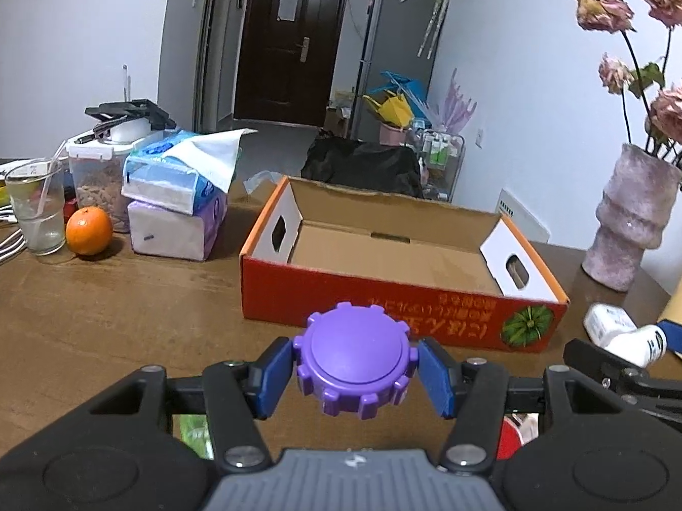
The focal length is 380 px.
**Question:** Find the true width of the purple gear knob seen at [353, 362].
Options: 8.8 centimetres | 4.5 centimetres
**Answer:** 4.5 centimetres

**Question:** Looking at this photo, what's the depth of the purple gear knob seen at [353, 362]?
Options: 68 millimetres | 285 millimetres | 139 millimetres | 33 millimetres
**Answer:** 139 millimetres

